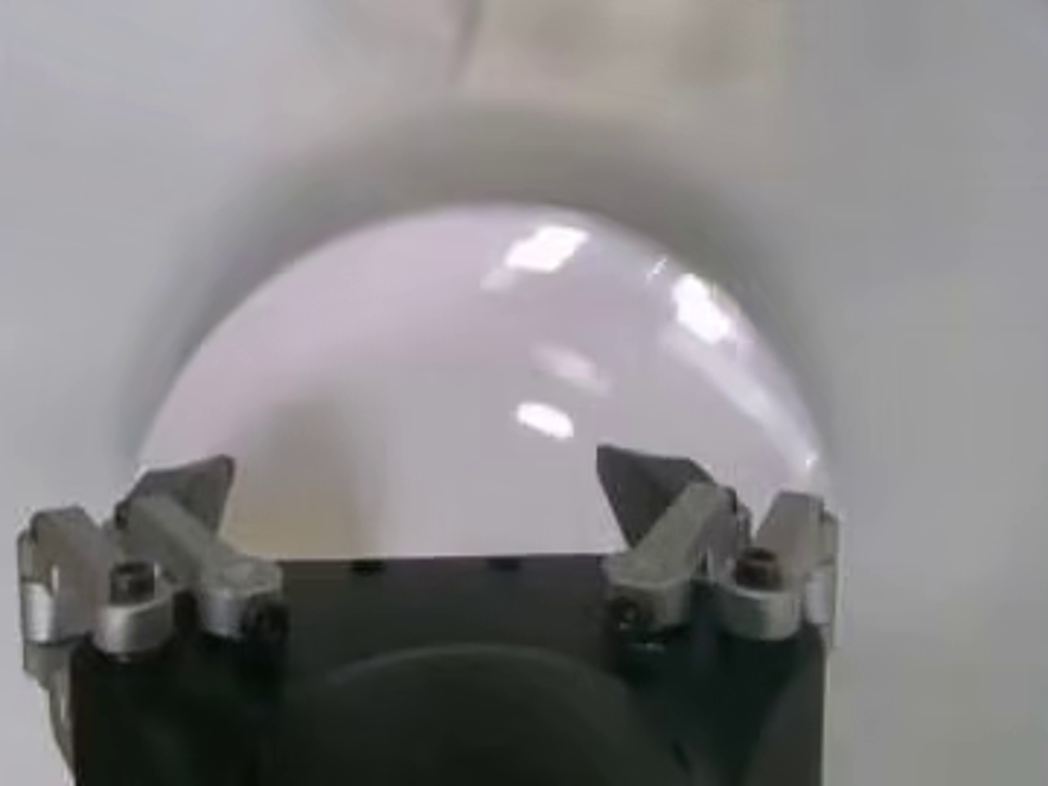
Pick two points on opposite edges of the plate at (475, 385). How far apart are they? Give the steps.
True span ≈ 26.7 cm
Opposite edges: (172, 385), (780, 378)
Apparent span = √((780 − 172)² + (385 − 378)²) = 608 px
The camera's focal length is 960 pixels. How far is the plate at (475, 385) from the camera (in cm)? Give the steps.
Distance from the camera = focal length × true span ÷ apparent span = 960 × 26.7 ÷ 608 = 42.2 cm
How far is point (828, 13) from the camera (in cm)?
45.3
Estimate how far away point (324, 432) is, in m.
0.430
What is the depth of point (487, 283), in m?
0.426
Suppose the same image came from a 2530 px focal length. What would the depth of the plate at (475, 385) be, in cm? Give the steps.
Distance from the camera = focal length × true span ÷ apparent span = 2530 × 26.7 ÷ 608 = 111.1 cm
